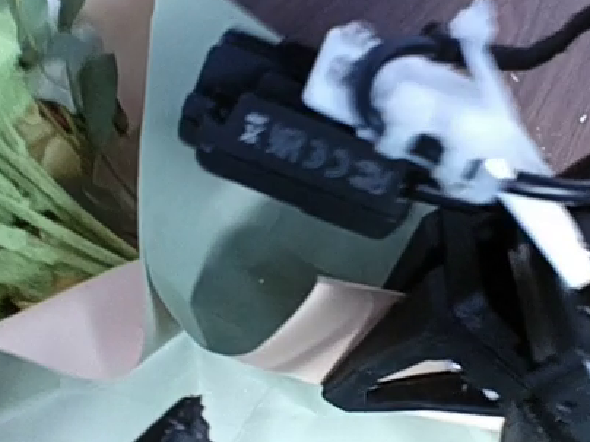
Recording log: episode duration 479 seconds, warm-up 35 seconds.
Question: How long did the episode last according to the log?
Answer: The episode lasted 479 seconds.

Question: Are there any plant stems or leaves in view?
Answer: Yes, there are green stems and leaves along the left side.

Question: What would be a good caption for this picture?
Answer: A robot gripper reaches in beside a bouquet-like bundle of greenery wrapped in pale green and pink sheets.

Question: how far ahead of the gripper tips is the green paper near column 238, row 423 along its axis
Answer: 6.3cm

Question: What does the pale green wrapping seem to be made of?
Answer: It looks like thin, flexible wrapping paper.

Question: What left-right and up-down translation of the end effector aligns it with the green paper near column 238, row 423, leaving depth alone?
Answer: left: 5.0cm; down: 8.8cm

